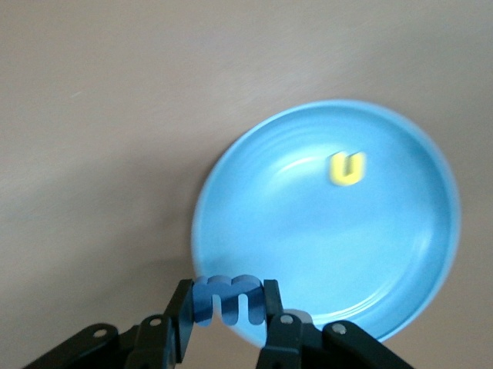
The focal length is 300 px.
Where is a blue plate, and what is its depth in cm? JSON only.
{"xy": [331, 201], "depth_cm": 23.2}
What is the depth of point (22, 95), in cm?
20.8
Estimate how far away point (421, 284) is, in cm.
23.4
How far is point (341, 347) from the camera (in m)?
0.098
